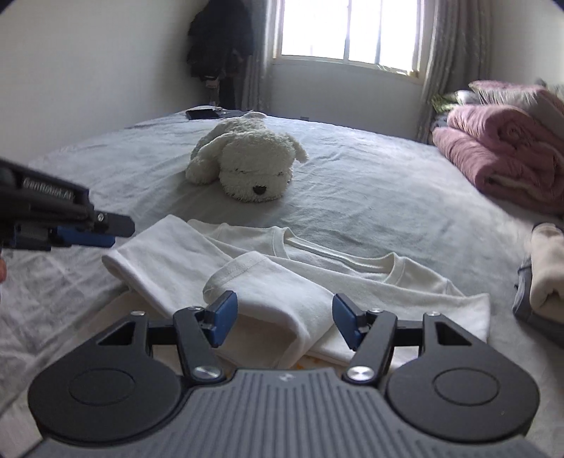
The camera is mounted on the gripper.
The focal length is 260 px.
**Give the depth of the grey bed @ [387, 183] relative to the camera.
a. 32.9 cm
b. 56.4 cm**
b

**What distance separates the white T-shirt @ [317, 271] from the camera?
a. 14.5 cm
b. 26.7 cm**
b

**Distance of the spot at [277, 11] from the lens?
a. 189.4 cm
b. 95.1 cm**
a

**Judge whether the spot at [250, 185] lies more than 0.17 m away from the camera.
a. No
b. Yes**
b

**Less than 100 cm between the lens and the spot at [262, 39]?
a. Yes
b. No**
b

